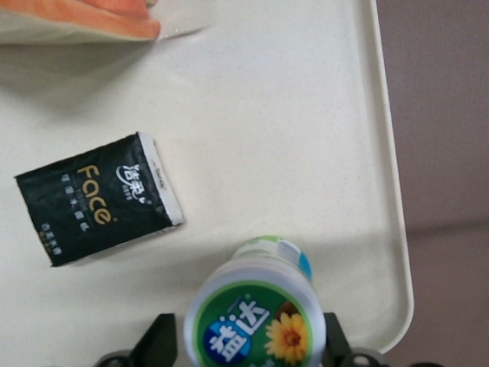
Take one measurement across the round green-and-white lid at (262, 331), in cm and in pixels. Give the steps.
Physical size ≈ 5.6 cm
Endpoints: (184, 331), (324, 331)
Apparent size = 324 - 184 = 140 px
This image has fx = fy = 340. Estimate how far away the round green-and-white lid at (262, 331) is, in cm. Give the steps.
Distance from the camera = focal length · physical size / apparent size = 340 · 5.6 / 140 = 13.6 cm
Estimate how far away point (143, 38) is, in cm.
18.1
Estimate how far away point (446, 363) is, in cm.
21.5
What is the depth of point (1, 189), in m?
0.205
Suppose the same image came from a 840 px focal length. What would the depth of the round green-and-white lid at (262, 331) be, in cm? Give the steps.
Distance from the camera = focal length · physical size / apparent size = 840 · 5.6 / 140 = 33.6 cm
